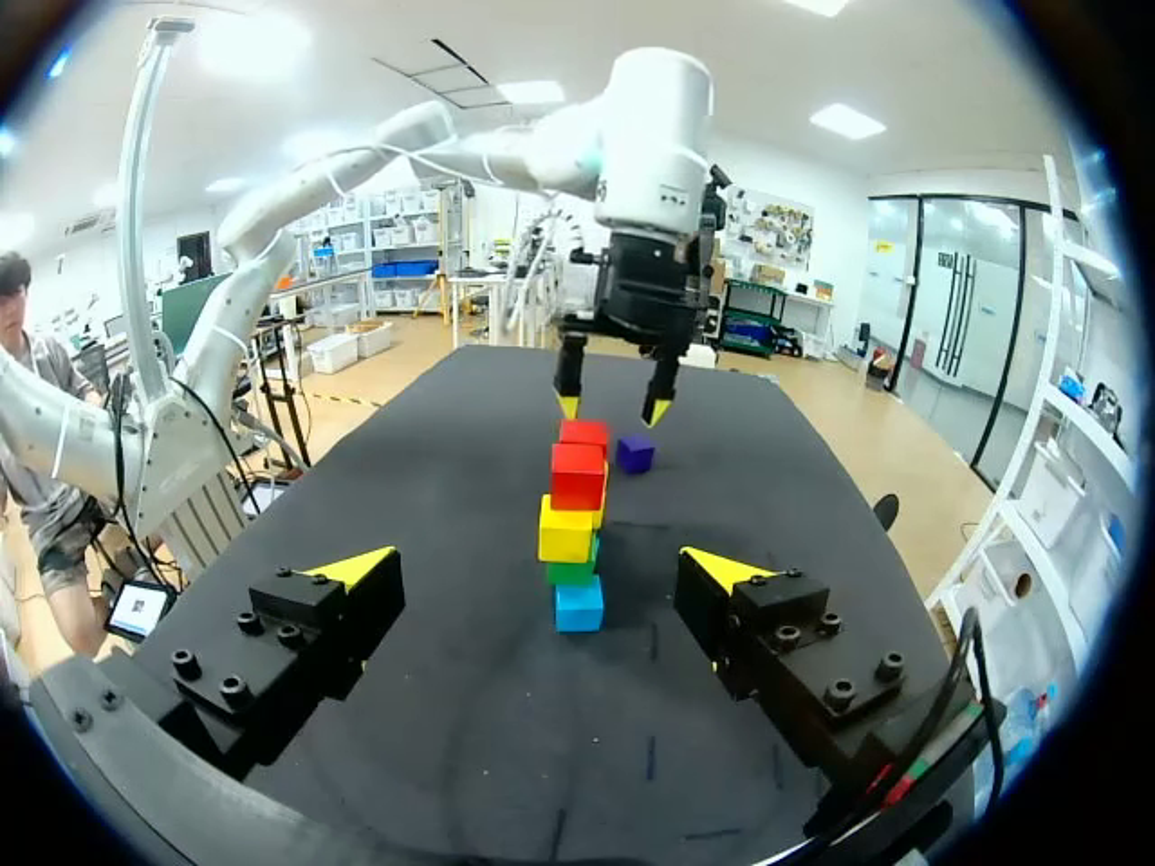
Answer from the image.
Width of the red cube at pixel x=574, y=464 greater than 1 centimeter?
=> yes
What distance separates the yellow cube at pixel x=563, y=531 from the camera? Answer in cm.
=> 21.1 centimeters
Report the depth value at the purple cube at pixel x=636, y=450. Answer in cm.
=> 40.1 centimeters
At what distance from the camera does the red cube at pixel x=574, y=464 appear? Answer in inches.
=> 8.5 inches
